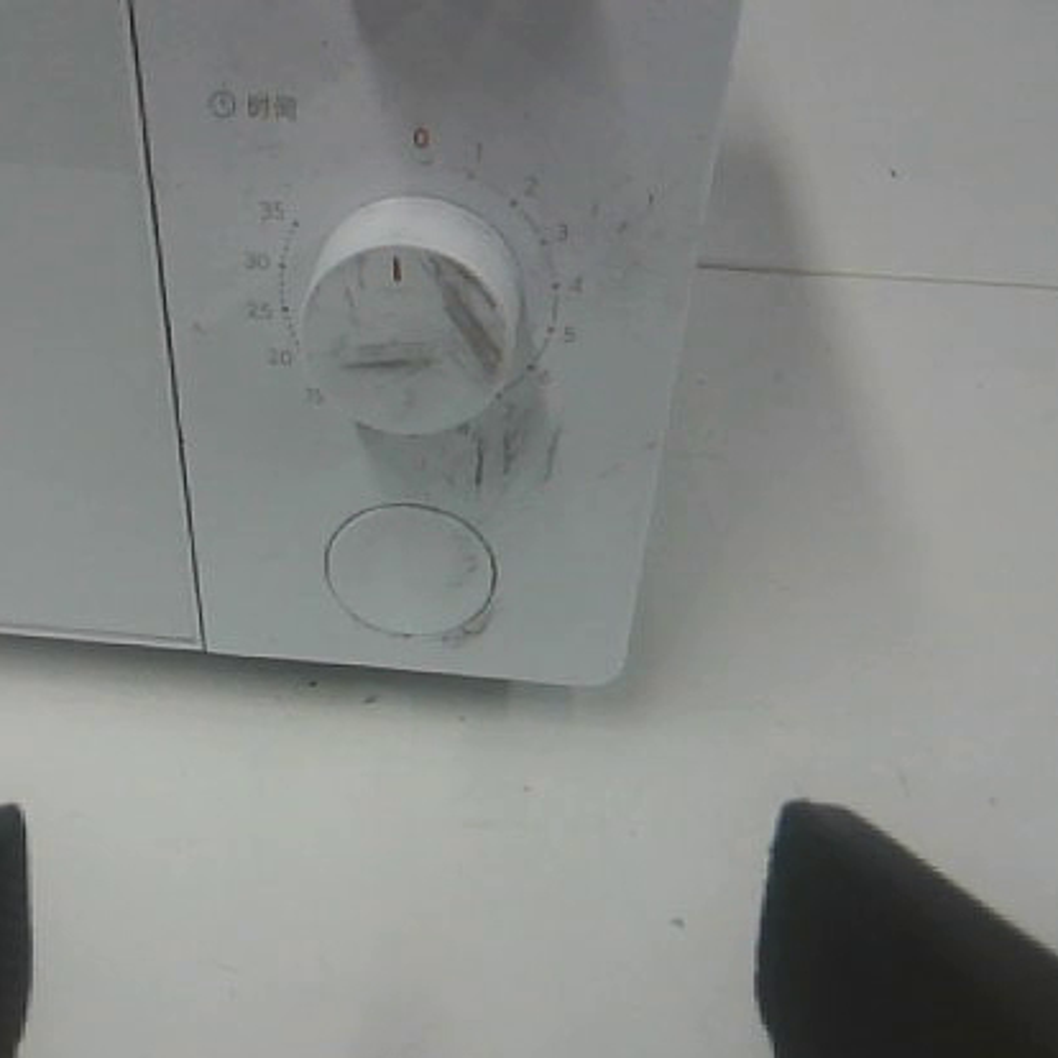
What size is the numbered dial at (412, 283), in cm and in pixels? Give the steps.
Real span ≈ 3.9 cm
Endpoints: (412, 198), (412, 433)
Apparent span = 433 - 198 = 235 px
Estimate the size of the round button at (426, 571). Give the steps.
Real span ≈ 3.5 cm
Endpoints: (328, 571), (494, 571)
Apparent span = 494 - 328 = 166 px
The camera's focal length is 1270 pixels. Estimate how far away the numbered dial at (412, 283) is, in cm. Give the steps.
Depth = focal length × real span / apparent span = 1270 × 3.9 / 235 = 21.1 cm
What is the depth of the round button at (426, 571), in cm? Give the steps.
Depth = focal length × real span / apparent span = 1270 × 3.5 / 166 = 26.8 cm
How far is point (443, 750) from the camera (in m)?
0.289
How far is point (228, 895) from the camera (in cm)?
25.7
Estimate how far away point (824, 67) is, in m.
0.666
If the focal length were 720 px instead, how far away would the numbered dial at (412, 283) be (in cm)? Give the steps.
Depth = focal length × real span / apparent span = 720 × 3.9 / 235 = 11.9 cm
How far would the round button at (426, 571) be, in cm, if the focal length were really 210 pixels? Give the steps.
Depth = focal length × real span / apparent span = 210 × 3.5 / 166 = 4.4 cm
